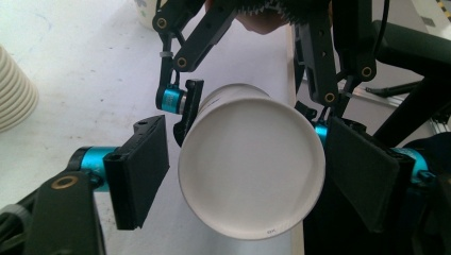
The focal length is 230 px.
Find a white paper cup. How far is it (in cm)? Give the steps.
Location: (252, 162)
Endpoints: (188, 135), (316, 199)
Span in pixels = √((316 − 188)² + (199 − 135)²) = 143 px
True span ≈ 5.0 cm
Distance = focal length × true span / span in pixels = 230 × 5.0 / 143 = 8.0 cm
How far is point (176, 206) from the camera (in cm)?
19.0
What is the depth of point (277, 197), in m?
0.083
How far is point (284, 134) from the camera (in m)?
0.079
